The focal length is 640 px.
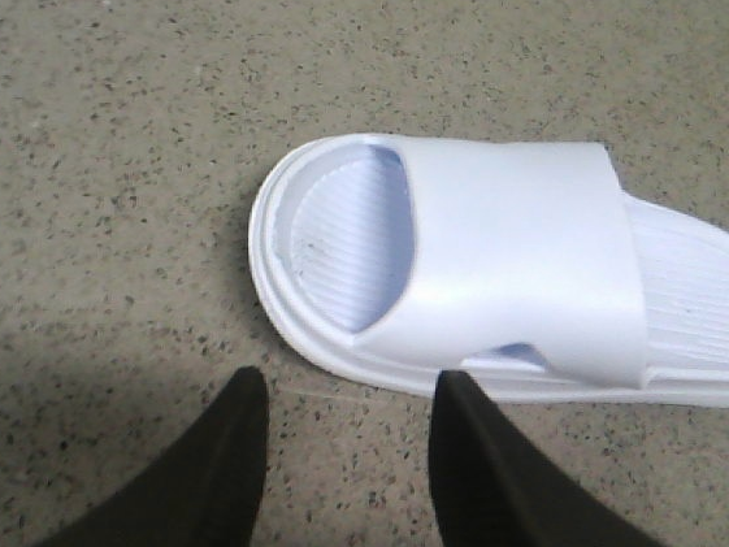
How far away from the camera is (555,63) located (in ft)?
1.106

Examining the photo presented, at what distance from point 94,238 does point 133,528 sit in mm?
157

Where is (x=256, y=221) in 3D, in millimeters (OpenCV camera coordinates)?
(-34, -16, 199)

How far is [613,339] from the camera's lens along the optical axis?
211 millimetres

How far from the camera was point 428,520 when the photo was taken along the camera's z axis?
21.3 cm

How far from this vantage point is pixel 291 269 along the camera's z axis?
0.641 feet

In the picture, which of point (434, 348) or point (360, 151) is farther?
point (360, 151)

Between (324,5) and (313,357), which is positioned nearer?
(313,357)

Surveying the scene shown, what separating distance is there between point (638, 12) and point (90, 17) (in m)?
0.318

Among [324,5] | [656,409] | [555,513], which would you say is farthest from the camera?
[324,5]

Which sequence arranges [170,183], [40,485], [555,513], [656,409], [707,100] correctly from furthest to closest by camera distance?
[707,100] → [656,409] → [170,183] → [40,485] → [555,513]

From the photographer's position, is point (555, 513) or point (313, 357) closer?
point (555, 513)

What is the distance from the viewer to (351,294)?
20.6 centimetres

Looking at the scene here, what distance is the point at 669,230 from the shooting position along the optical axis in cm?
26.9

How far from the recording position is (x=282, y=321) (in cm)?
19.3

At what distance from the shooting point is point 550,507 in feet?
0.251

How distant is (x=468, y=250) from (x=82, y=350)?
121mm

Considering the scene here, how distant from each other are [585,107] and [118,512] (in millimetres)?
317

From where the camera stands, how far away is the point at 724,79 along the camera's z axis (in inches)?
15.55

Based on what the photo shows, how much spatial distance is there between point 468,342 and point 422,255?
3.0 cm

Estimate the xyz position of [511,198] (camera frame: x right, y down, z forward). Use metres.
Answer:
(0.050, -0.026, 0.216)

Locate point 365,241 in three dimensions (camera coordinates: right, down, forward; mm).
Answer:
(0, -11, 218)

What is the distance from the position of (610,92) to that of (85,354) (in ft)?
0.953
